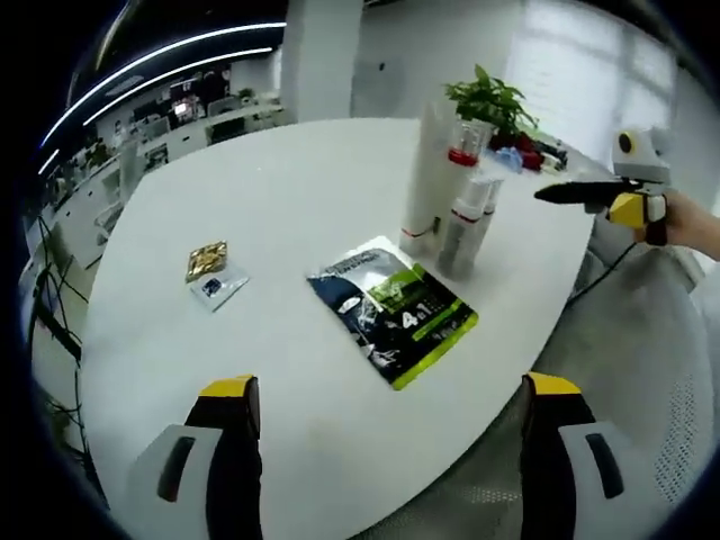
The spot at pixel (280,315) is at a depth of 21.5 centimetres.
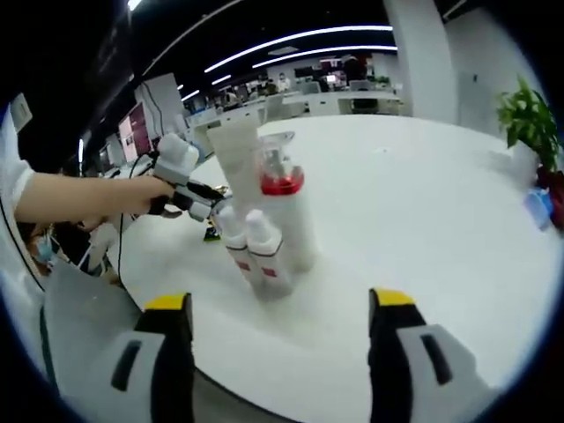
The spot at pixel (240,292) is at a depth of 22.5 centimetres.
